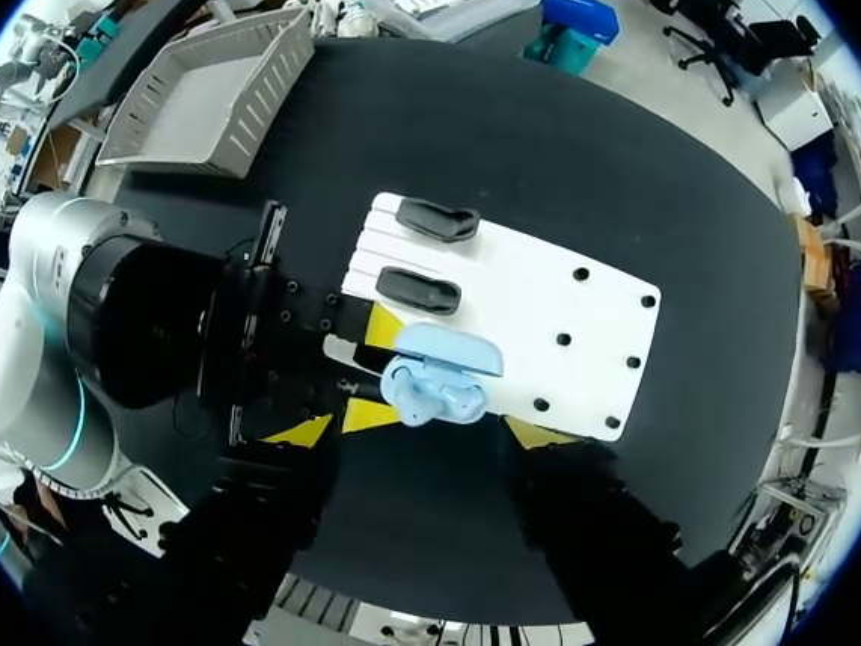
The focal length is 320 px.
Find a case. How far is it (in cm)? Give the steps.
Position in the image: (435, 379)
Opposite edges: (421, 425), (459, 331)
Span in pixels = √((459 − 421)² + (425 − 331)²) = 101 px
Real span ≈ 4.2 cm
Distance from the camera = focal length × real span ÷ span in pixels = 320 × 4.2 ÷ 101 = 13.3 cm
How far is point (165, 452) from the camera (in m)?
0.30
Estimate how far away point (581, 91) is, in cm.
28.6
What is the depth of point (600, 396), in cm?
25.1
